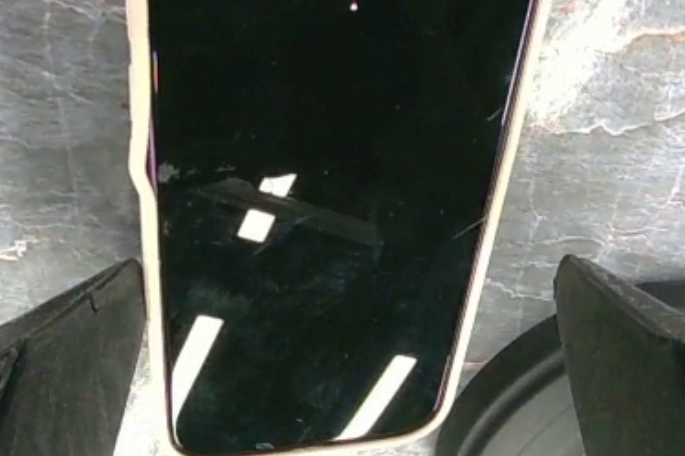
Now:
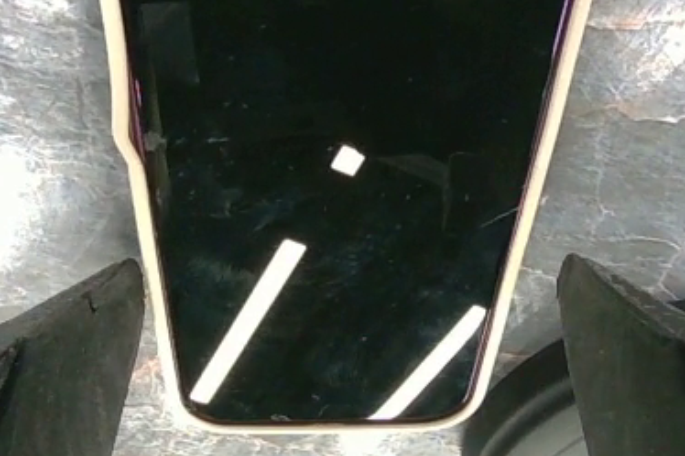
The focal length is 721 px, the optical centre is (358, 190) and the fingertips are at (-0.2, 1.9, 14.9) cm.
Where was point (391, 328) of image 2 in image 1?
[371, 343]
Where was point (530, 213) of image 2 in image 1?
[494, 222]
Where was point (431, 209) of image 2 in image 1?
[410, 225]
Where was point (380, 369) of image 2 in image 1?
[358, 385]
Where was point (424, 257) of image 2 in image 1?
[402, 270]
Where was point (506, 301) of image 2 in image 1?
[473, 308]
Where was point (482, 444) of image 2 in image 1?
[454, 452]
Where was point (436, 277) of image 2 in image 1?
[413, 289]
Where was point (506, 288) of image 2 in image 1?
[474, 296]
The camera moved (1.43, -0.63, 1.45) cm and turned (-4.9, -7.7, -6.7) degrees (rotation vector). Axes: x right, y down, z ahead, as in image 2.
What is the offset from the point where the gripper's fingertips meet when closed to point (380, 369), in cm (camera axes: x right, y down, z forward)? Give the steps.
In image 1: (358, 385)
Lens distortion: small
Corrected for the turn = (358, 385) rotated by (4.9, 7.7, 6.7) degrees = (435, 326)
Parallax in x = 435 - 380 = 55 px
Pixels from centre = 435 - 358 = 77 px
Depth = (focal length * move right - pixels from centre * move ahead) / parallax = (721 * 1.43 - 77 * 1.45) / 55 = (1031.03 - 111.65) / 55 = 919.38 / 55 = 16.7 cm
Right of the camera = (x - centre x) * depth / focal length = (380 - 358) * 16.7 / 721 = 0.5 cm
Down from the camera = (y - centre y) * depth / focal length = (369 - 190) * 16.7 / 721 = 4.1 cm
From the fingertips = (right, down, depth) - fingertips = (0.5, 4.1, 16.7) - (-0.2, 1.9, 14.9) = (0.7, 2.2, 1.8) cm
Between the fingers? no
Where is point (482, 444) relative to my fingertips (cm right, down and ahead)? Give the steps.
In image 1: (454, 452)
Lens distortion: small
Corrected for the turn = (454, 452) rotated by (4.9, 7.7, 6.7) degrees = (523, 404)
Parallax in x = 523 - 482 = 41 px
Pixels from centre = 523 - 358 = 165 px
Depth = (focal length * move right - pixels from centre * move ahead) / parallax = (721 * 1.43 - 165 * 1.45) / 41 = (1031.03 - 239.25) / 41 = 791.78 / 41 = 19.3 cm
Right of the camera = (x - centre x) * depth / focal length = (482 - 358) * 19.3 / 721 = 3.3 cm
Down from the camera = (y - centre y) * depth / focal length = (444 - 190) * 19.3 / 721 = 6.8 cm
From the fingertips = (right, down, depth) - fingertips = (3.3, 6.8, 19.3) - (-0.2, 1.9, 14.9) = (3.5, 4.9, 4.4) cm
Between the fingers? no
